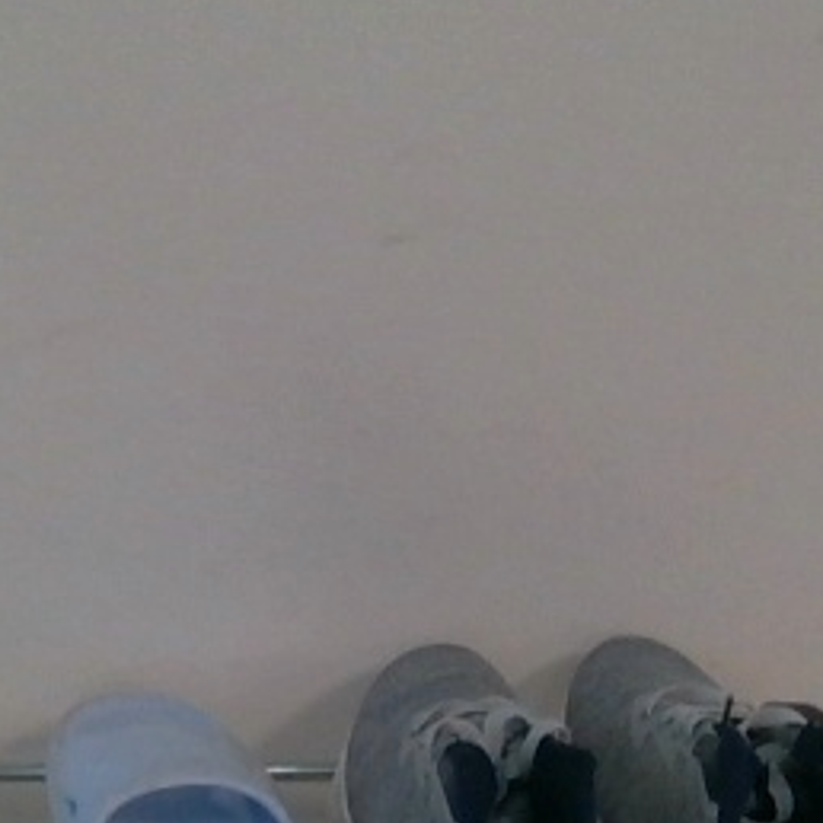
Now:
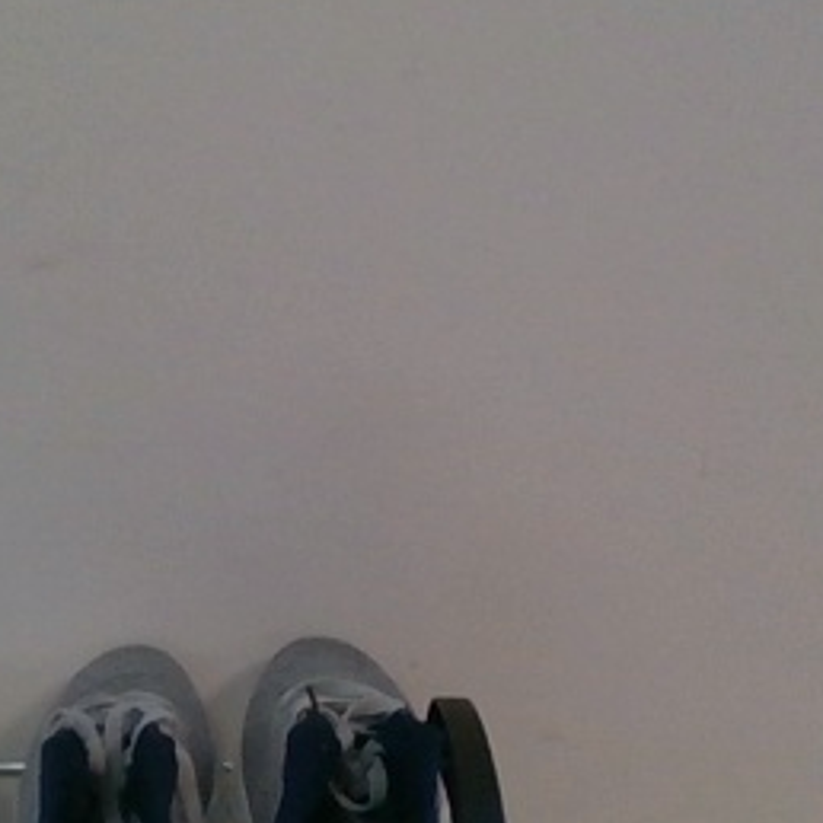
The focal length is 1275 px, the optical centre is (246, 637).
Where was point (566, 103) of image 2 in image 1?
[598, 76]
